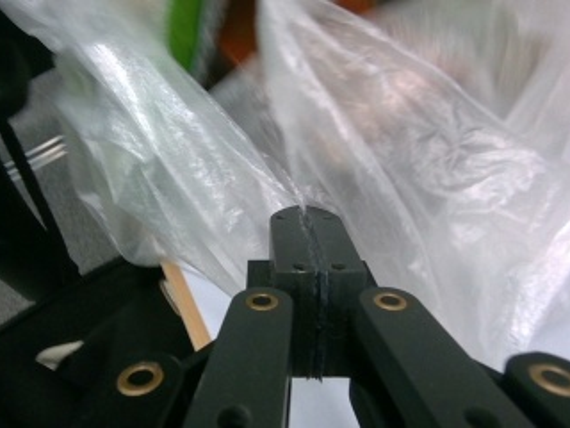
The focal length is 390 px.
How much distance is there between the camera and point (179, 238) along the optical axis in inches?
6.25

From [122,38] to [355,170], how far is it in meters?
0.107

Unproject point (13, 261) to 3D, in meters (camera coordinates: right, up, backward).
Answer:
(-0.256, -0.044, -0.350)

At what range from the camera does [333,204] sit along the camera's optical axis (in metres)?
0.150

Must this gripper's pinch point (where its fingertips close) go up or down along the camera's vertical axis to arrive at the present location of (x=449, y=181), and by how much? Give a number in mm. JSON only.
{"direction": "up", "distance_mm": 22}

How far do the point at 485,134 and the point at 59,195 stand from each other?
1.191 metres

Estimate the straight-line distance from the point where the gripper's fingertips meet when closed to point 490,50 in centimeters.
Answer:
14.1

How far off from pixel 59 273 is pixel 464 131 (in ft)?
1.302

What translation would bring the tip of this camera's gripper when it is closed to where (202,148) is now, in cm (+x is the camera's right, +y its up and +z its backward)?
(-3.6, 3.4, -3.7)

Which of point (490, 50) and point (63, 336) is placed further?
point (63, 336)

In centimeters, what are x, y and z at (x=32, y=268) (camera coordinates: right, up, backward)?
(-24.8, -5.3, -36.6)

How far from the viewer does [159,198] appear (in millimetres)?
159

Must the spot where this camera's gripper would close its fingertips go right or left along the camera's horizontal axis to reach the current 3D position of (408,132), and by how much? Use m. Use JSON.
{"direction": "right", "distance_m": 0.048}

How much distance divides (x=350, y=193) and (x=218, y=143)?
0.179 ft

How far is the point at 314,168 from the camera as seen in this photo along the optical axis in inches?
6.10

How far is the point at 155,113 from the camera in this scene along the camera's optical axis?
0.150 meters

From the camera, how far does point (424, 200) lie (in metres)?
0.153

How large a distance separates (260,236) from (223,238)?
15 millimetres

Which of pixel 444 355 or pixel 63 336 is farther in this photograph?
pixel 63 336

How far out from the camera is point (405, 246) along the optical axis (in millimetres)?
144

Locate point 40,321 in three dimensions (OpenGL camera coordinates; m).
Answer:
(-0.240, -0.106, -0.366)

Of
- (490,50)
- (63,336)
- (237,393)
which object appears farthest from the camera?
(63,336)

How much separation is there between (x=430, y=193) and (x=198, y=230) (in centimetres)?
9.3

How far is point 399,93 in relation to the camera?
0.169m

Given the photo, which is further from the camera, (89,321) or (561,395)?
(89,321)

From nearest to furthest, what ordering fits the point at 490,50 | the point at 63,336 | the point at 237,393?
the point at 237,393 → the point at 490,50 → the point at 63,336

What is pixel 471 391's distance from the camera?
51 mm
